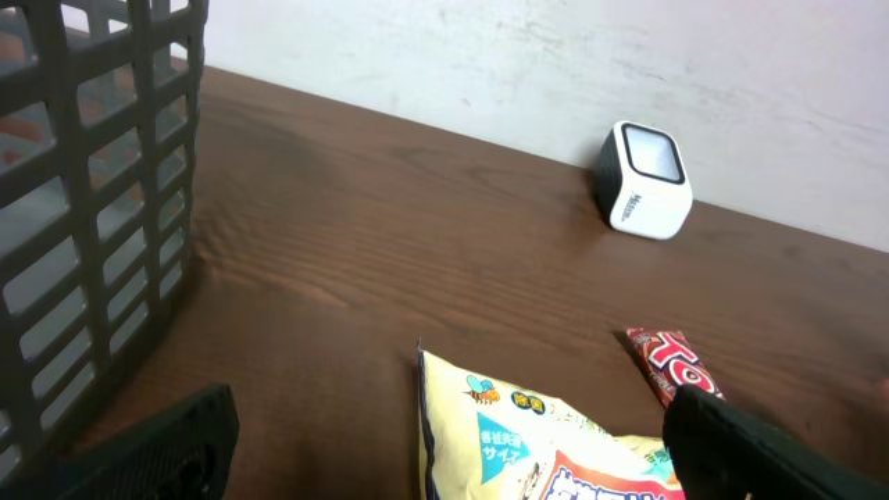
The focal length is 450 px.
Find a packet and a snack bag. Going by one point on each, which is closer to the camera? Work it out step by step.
Packet: pixel (674, 368), depth ≈ 32.2 cm
Snack bag: pixel (510, 445), depth ≈ 19.9 cm
Compare the depths: 19.9 < 32.2
Closer to the camera: snack bag
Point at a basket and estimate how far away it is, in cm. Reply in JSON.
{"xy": [100, 56], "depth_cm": 12.6}
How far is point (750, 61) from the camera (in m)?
0.52
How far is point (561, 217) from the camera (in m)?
0.49
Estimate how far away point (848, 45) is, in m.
0.51
